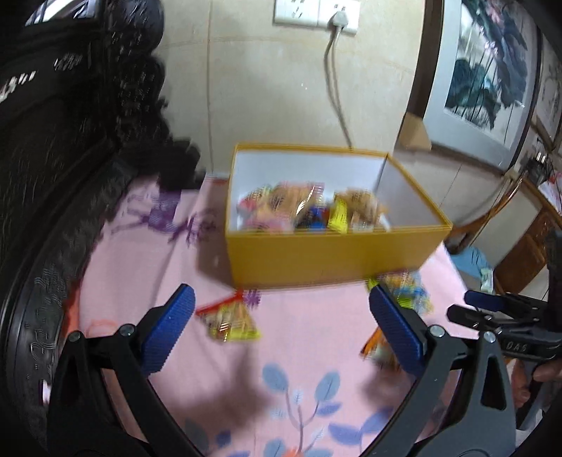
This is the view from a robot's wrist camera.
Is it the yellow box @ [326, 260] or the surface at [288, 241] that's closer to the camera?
surface at [288, 241]
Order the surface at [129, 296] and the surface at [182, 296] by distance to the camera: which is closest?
surface at [182, 296]
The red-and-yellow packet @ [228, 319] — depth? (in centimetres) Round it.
24
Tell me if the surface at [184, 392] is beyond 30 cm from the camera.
no
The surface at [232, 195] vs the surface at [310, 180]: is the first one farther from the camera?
no
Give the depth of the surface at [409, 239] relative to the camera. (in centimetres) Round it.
25
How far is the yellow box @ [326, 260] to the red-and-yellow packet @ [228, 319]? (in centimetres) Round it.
14
